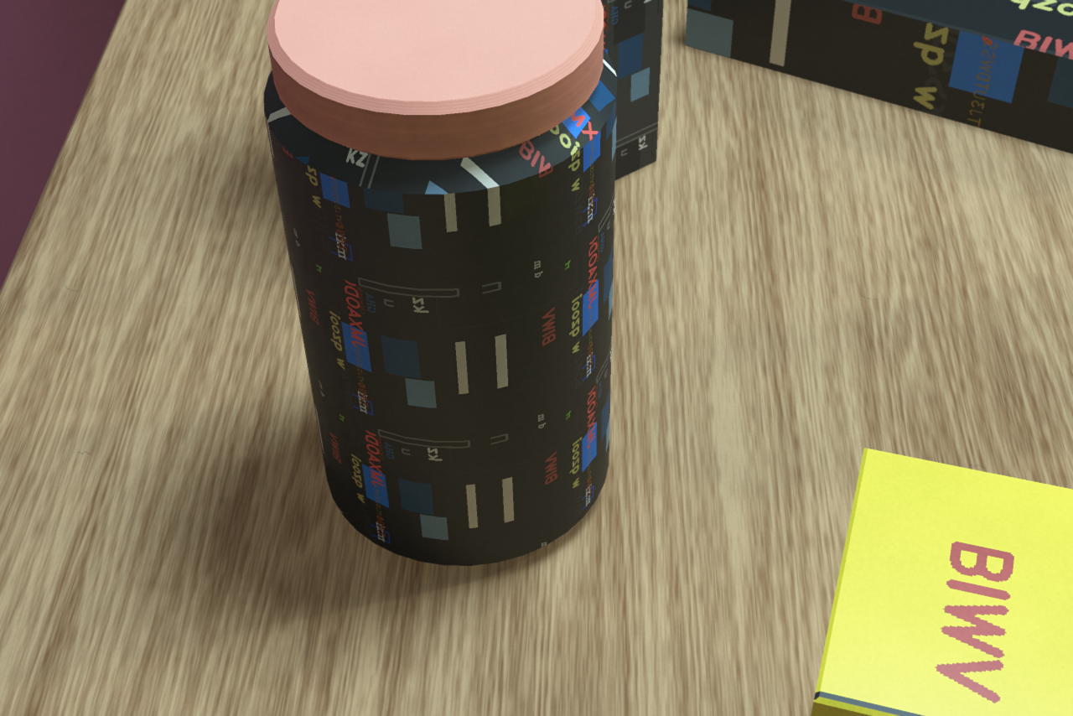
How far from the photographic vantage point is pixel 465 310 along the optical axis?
35.0 centimetres

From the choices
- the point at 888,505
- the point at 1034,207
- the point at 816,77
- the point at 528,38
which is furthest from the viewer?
the point at 816,77

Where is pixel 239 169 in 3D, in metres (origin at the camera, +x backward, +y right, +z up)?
(-0.552, -0.107, 0.068)

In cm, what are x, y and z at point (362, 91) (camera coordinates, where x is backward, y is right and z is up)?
(-31.9, -3.6, 5.5)

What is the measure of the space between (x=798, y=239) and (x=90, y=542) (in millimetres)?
248

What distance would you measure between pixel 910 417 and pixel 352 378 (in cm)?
17.8

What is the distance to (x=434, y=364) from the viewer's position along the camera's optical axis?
0.361 m

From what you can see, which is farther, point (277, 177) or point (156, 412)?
point (156, 412)

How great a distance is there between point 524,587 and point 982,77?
0.264m

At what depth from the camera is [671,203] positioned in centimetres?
53.4

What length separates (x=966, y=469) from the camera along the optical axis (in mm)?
312

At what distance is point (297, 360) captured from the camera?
0.481 m

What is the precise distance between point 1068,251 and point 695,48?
0.170m

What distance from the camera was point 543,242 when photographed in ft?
1.131

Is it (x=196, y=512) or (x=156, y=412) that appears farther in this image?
(x=156, y=412)

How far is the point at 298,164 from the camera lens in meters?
0.337

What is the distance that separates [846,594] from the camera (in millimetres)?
290
